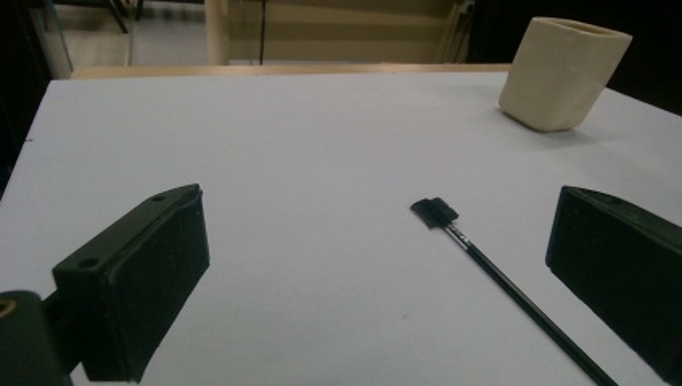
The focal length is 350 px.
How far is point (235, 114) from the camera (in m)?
0.328
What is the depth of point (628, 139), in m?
0.417
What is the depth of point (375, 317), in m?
0.176
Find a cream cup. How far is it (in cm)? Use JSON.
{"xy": [563, 74], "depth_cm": 35.6}
